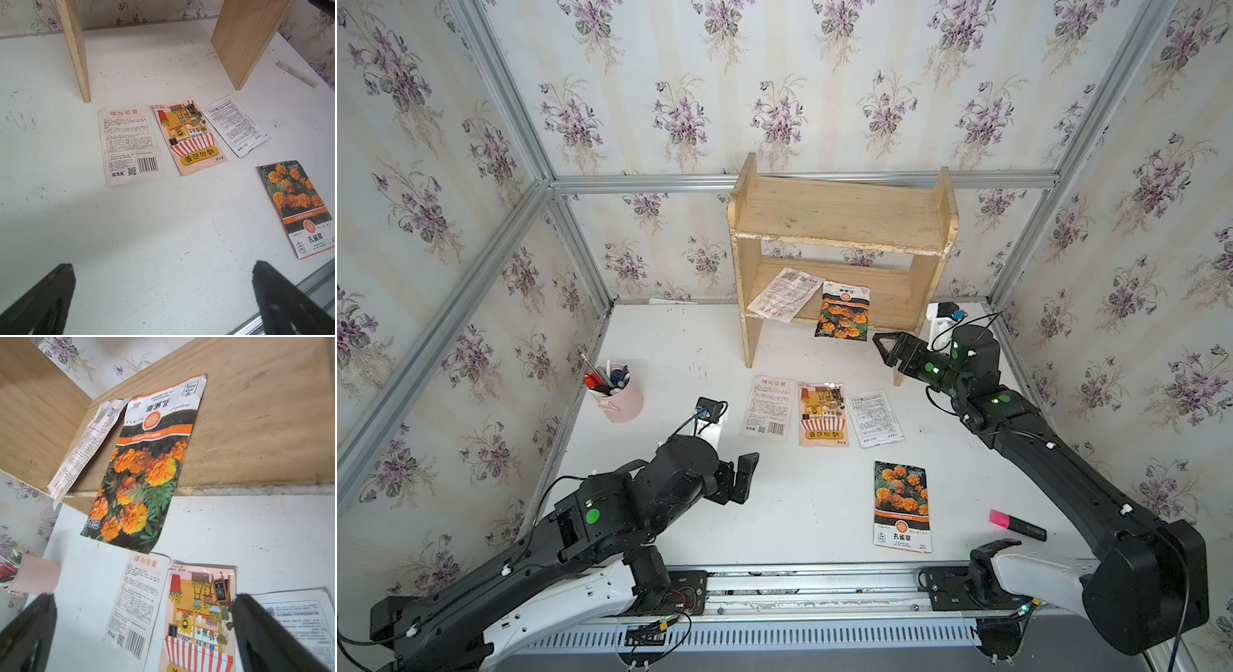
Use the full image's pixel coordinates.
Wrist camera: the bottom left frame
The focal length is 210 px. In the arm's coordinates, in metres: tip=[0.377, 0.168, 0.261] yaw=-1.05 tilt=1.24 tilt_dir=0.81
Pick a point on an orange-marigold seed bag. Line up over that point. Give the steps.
Orange-marigold seed bag: at (143, 472)
Where the gripper would land: (186, 618)
Gap right in the image ≈ -0.030 m
Gap up in the image ≈ 0.115 m
Image right, in the arm's axes = (cos(yaw), sin(yaw)) = (cos(-1.05), sin(-1.05)) = (0.498, -0.867)
Image up, in the arm's axes = (-sin(yaw), cos(yaw)) = (0.867, 0.498)
Move = gap right × image right + gap up × image up = -0.030 × (0.498, -0.867) + 0.115 × (0.867, 0.498) = (0.085, 0.083) m
Target = tip + move = (0.377, 0.168) + (0.085, 0.083) = (0.462, 0.251) m
Distance to move = √(0.085² + 0.083²) = 0.119 m
Lined up to begin with (within 0.02 m)? 0.119 ≥ 0.02, so no
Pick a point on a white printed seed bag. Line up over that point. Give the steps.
White printed seed bag: at (87, 446)
Where the gripper would land: (186, 618)
Gap right in the image ≈ -0.137 m
Gap up in the image ≈ 0.223 m
Image right, in the arm's axes = (cos(yaw), sin(yaw)) = (cos(-1.05), sin(-1.05)) = (0.498, -0.867)
Image up, in the arm's axes = (-sin(yaw), cos(yaw)) = (0.867, 0.498)
Move = gap right × image right + gap up × image up = -0.137 × (0.498, -0.867) + 0.223 × (0.867, 0.498) = (0.125, 0.230) m
Target = tip + move = (0.377, 0.168) + (0.125, 0.230) = (0.502, 0.398) m
Distance to move = √(0.125² + 0.230²) = 0.262 m
Lined up to begin with (within 0.02 m)? 0.262 ≥ 0.02, so no
